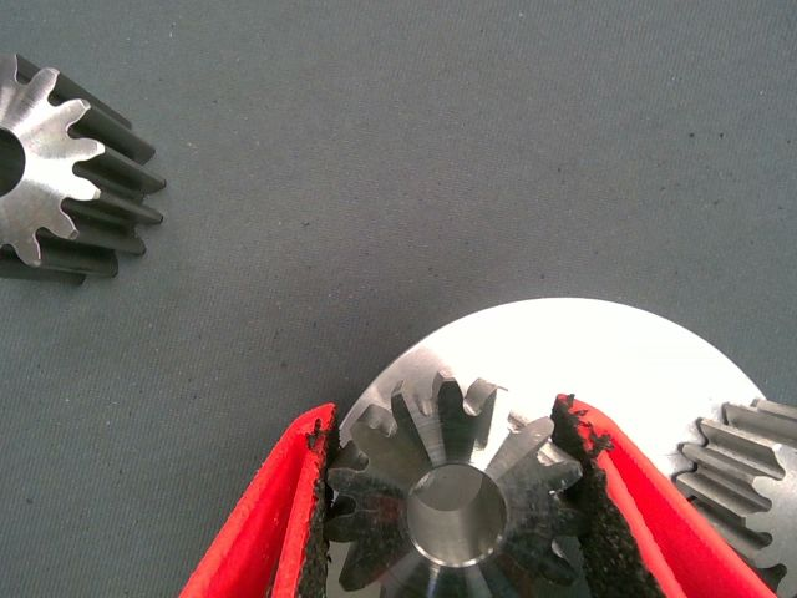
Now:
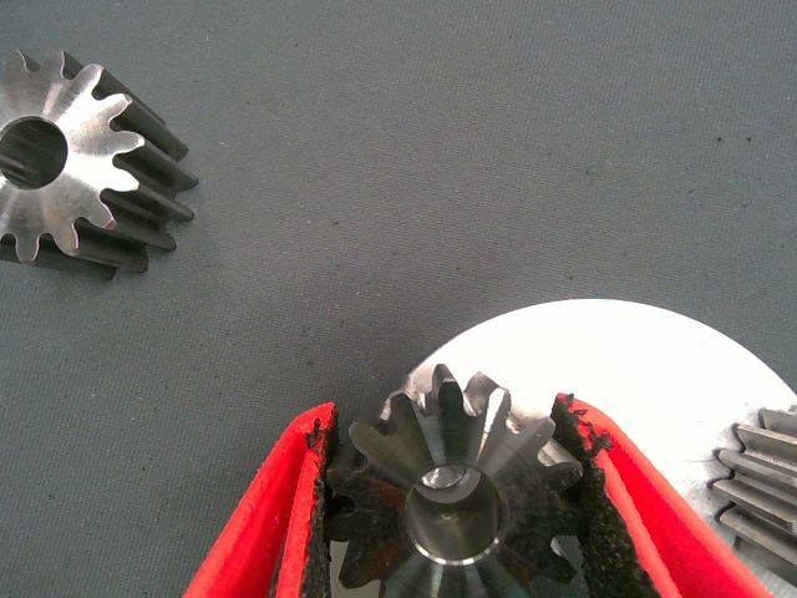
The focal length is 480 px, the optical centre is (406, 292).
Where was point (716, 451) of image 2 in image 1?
[680, 445]
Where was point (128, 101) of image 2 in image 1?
[86, 107]
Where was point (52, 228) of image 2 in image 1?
[14, 239]
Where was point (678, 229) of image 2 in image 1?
[649, 227]
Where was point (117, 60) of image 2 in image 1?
[78, 57]
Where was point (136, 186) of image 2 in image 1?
[97, 194]
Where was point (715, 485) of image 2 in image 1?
[678, 478]
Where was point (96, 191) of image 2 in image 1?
[57, 199]
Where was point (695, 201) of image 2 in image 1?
[667, 197]
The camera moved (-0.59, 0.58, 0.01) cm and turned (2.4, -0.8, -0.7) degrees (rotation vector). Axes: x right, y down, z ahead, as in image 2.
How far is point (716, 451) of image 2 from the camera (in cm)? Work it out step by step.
Match in image 1: (680, 445)
Lens distortion: small
Without the rotation = (680, 445) rotated by (-2.4, 0.8, 0.7) degrees = (691, 472)
Disparity in x = 691 - 716 = -25 px
Pixels from centre = 691 - 406 = 285 px
Depth = (focal length * move right - pixels from centre * move ahead) / disparity = (480 * (-0.59) - 285 * 0.01) / (-25) = (-283.2 - 2.85) / (-25) = -286.05 / (-25) = 11.4 cm
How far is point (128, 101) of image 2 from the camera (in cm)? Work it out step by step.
Match in image 1: (86, 107)
Lens distortion: small
Without the rotation = (86, 107) rotated by (-2.4, 0.8, 0.7) degrees = (102, 128)
Disparity in y = 128 - 101 = 27 px
Pixels from centre = 128 - 292 = -164 px
Depth = (focal length * move down - pixels from centre * move ahead) / disparity = (480 * 0.58 - (-164) * 0.01) / 27 = (278.4 - (-1.64)) / 27 = 280.04 / 27 = 10.4 cm
